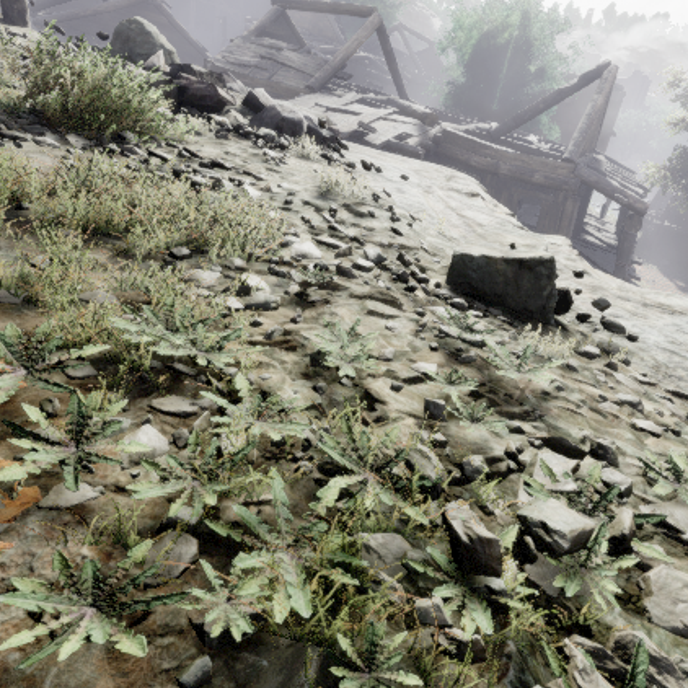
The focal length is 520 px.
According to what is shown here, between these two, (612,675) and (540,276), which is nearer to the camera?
(612,675)

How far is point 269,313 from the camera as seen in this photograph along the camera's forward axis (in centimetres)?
226

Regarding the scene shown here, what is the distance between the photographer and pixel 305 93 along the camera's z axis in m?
18.3

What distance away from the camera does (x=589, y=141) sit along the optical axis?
18.0 metres

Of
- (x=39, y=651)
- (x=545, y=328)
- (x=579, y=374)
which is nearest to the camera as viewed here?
(x=39, y=651)

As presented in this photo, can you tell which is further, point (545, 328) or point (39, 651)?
point (545, 328)

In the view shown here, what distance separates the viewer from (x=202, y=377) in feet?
5.83

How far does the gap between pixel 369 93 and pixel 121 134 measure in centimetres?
2185

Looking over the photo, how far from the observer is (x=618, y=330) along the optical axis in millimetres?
3107

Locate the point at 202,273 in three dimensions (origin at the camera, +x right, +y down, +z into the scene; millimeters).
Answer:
(-602, -316, 2389)

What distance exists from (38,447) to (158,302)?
933 mm

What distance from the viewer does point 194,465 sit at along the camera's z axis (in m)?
1.28

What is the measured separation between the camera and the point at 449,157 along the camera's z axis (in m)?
16.6

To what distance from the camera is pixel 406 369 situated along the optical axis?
207 centimetres

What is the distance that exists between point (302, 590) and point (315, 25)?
45.3m

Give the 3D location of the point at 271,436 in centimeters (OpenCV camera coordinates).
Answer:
(-19, 25, 149)

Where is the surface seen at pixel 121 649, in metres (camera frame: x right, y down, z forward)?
(-0.37, 0.52, 0.96)

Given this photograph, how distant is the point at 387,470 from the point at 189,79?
583 cm

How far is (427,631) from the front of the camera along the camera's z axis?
1.12 meters

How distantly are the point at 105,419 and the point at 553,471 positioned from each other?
50.1 inches

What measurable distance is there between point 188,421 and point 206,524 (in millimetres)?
465

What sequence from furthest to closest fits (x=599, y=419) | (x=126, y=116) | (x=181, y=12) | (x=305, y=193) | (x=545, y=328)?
1. (x=181, y=12)
2. (x=126, y=116)
3. (x=305, y=193)
4. (x=545, y=328)
5. (x=599, y=419)

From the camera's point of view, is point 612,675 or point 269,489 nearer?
point 612,675
